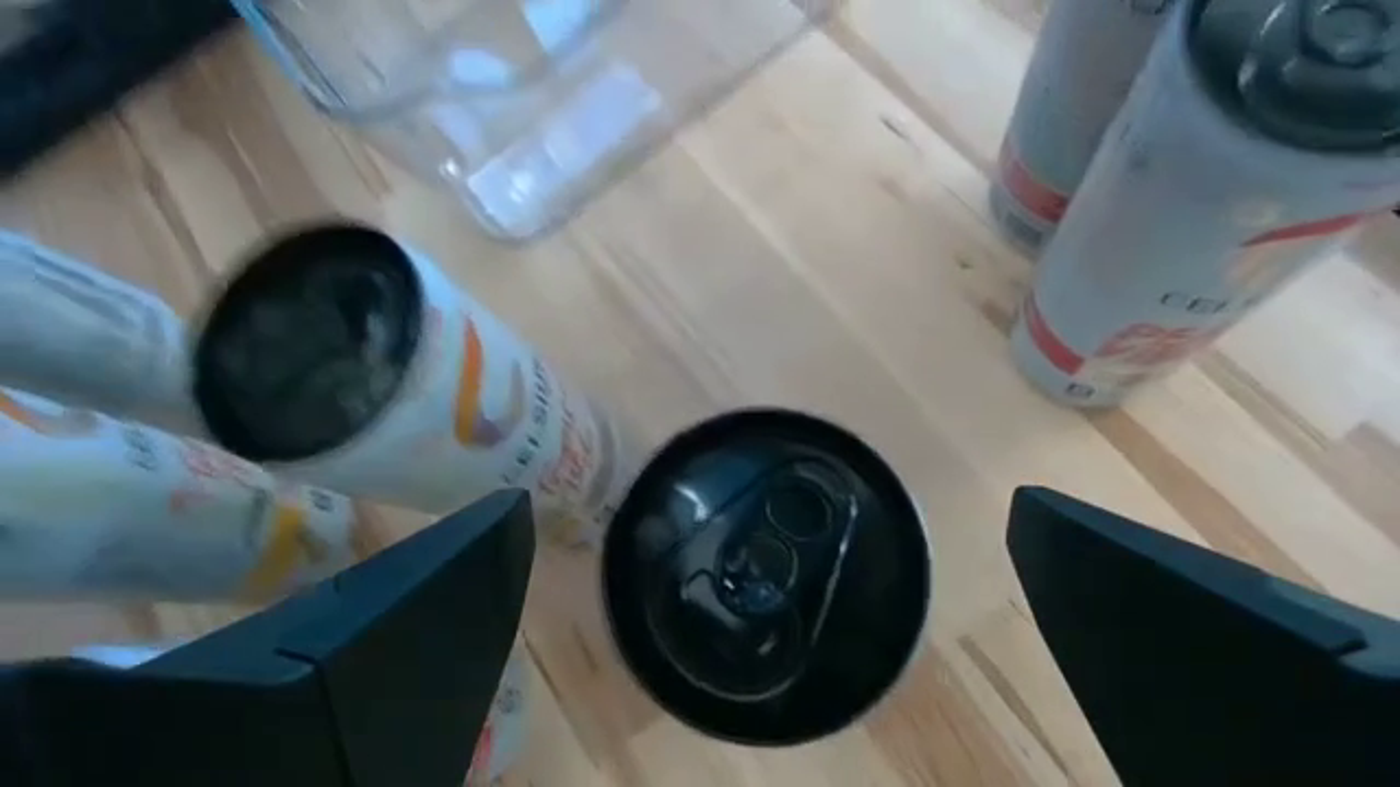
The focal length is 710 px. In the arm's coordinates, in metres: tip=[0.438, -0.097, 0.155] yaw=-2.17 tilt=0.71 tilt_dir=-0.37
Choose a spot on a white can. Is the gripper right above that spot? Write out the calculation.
White can: pixel (90, 331)
Where the gripper would land: (788, 524)
Error right in the picture ≈ -0.256 m
Error up in the picture ≈ 0.084 m
Picture right, in the arm's axes = (cos(yaw), sin(yaw)) = (cos(-2.17), sin(-2.17)) = (-0.564, -0.826)
Picture up, in the arm's axes = (-sin(yaw), cos(yaw)) = (0.826, -0.564)
Move = error right * picture right + error up * picture up = -0.256 * (-0.564, -0.826) + 0.084 * (0.826, -0.564) = (0.214, 0.164) m
New position = tip + move = (0.438, -0.097) + (0.214, 0.164) = (0.652, 0.067) m
Distance to move = sqrt(0.214^2 + 0.164^2) = 0.270 m
Lined up (within 0.02 m)? 0.270 >= 0.02, so no
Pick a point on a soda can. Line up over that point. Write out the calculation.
Soda can: pixel (372, 385)
Where the gripper would land: (788, 524)
Error right in the picture ≈ -0.084 m
Error up in the picture ≈ 0.030 m
Picture right, in the arm's axes = (cos(yaw), sin(yaw)) = (cos(-2.17), sin(-2.17)) = (-0.564, -0.826)
Picture up, in the arm's axes = (-sin(yaw), cos(yaw)) = (0.826, -0.564)
Move = error right * picture right + error up * picture up = -0.084 * (-0.564, -0.826) + 0.030 * (0.826, -0.564) = (0.072, 0.052) m
New position = tip + move = (0.438, -0.097) + (0.072, 0.052) = (0.510, -0.045) m
Distance to move = sqrt(0.072^2 + 0.052^2) = 0.089 m
Lined up before moving (within 0.02 m)? 0.089 >= 0.02, so no
